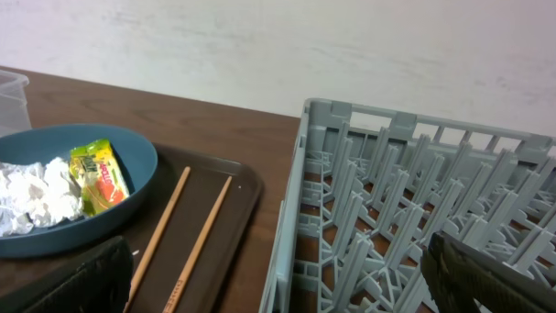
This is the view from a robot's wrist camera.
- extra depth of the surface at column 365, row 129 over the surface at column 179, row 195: 88 millimeters
